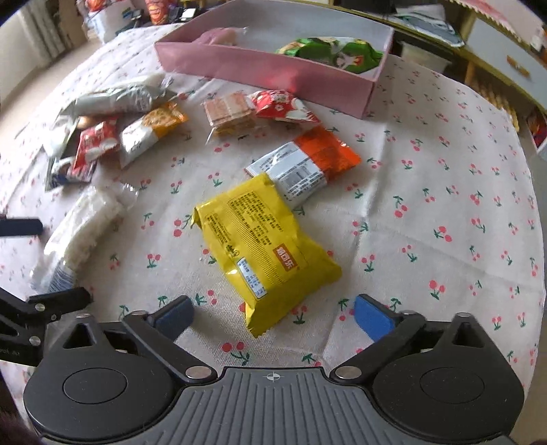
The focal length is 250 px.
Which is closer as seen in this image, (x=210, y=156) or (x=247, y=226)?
(x=247, y=226)

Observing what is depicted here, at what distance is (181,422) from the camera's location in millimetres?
37

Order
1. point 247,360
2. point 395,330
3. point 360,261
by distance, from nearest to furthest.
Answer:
point 395,330
point 247,360
point 360,261

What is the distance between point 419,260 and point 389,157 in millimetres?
91

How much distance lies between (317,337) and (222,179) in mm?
130

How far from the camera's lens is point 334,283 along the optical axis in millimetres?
156

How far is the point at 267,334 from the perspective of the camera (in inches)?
5.66

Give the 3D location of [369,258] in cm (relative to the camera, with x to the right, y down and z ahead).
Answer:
(6.3, 1.5, 16.1)

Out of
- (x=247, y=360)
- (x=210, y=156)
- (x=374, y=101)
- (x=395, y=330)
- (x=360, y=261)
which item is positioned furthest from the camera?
(x=374, y=101)

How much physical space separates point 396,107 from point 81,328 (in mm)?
302

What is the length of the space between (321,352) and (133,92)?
0.271 m

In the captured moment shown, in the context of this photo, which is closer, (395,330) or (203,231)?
(395,330)

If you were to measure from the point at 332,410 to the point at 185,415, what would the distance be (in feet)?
0.096

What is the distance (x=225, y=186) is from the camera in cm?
18.5

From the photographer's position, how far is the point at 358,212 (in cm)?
17.4

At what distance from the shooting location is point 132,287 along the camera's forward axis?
0.510 feet

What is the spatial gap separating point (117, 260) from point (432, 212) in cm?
24.5

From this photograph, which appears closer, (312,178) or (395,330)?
(395,330)

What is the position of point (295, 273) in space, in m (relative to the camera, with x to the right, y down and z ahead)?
(0.012, 0.021, 0.141)

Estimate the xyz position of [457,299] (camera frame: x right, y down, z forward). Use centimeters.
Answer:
(13.2, 4.6, 14.5)

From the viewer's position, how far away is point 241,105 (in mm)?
195

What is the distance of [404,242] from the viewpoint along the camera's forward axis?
16.5 centimetres

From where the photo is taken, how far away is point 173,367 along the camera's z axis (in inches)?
2.20
